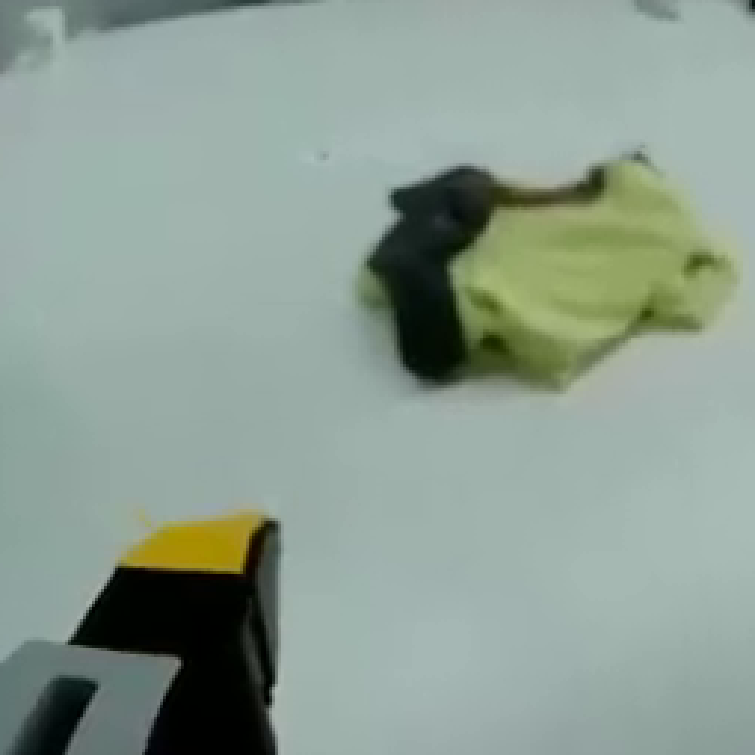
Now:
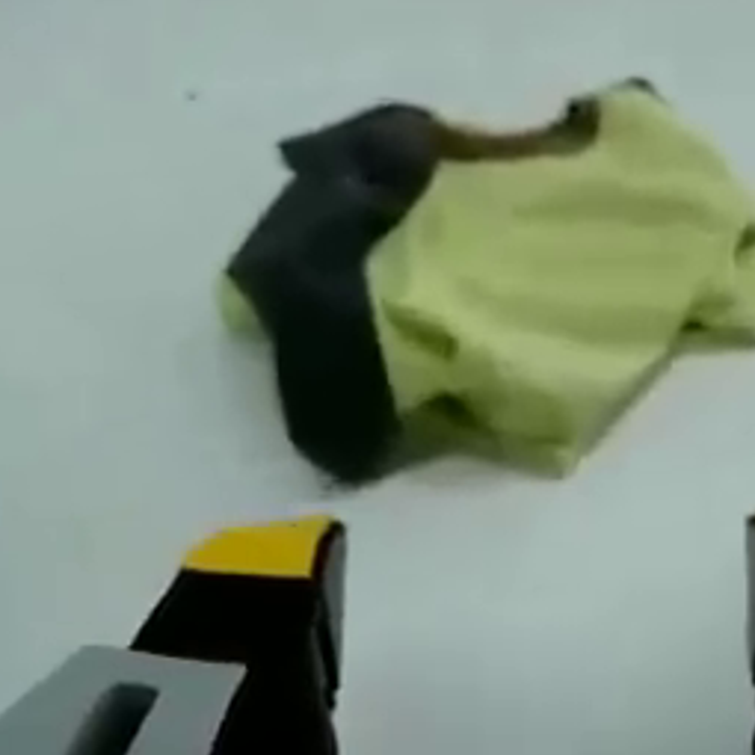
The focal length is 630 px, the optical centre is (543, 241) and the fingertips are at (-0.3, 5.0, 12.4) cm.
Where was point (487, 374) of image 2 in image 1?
[518, 326]
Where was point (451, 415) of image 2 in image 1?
[493, 349]
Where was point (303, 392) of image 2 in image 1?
[414, 332]
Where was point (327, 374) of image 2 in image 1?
[428, 322]
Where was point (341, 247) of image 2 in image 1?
[436, 256]
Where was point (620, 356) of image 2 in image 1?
[601, 326]
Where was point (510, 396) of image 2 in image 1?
[531, 339]
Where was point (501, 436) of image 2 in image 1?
[521, 361]
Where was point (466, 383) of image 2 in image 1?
[505, 330]
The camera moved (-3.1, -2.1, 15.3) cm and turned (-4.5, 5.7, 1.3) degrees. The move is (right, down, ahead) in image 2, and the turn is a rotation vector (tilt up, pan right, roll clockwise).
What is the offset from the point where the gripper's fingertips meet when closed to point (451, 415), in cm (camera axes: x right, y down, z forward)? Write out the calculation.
In image 1: (493, 349)
Lens distortion: small
Corrected for the turn = (493, 349) rotated by (4.5, -5.7, -1.3) degrees = (432, 301)
Parallax in y = 301 - 415 = -114 px
Pixels from centre = 301 - 241 = 60 px
Depth = (focal length * move down - pixels from centre * move ahead) / parallax = (630 * (-2.1) - 60 * 15.3) / (-114) = (-1323 - 918) / (-114) = -2241 / (-114) = 19.7 cm
Right of the camera ~ -3.0 cm
Down from the camera ~ 5.6 cm
Offset = (right, down, depth) - fingertips = (-3.0, 5.6, 19.7) - (-0.3, 5.0, 12.4) = (-2.7, 0.6, 7.3) cm
Between the fingers? no
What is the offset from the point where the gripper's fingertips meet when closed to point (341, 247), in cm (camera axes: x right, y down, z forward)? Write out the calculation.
In image 1: (436, 256)
Lens distortion: small
Corrected for the turn = (436, 256) rotated by (4.5, -5.7, -1.3) degrees = (370, 209)
Parallax in y = 209 - 247 = -38 px
Pixels from centre = 209 - 241 = -32 px
Depth = (focal length * move down - pixels from centre * move ahead) / parallax = (630 * (-2.1) - (-32) * 15.3) / (-38) = (-1323 - (-489.6)) / (-38) = -833.4 / (-38) = 21.9 cm
Right of the camera ~ -7.3 cm
Down from the camera ~ 0.2 cm
Offset = (right, down, depth) - fingertips = (-7.3, 0.2, 21.9) - (-0.3, 5.0, 12.4) = (-7.0, -4.8, 9.5) cm
Between the fingers? no
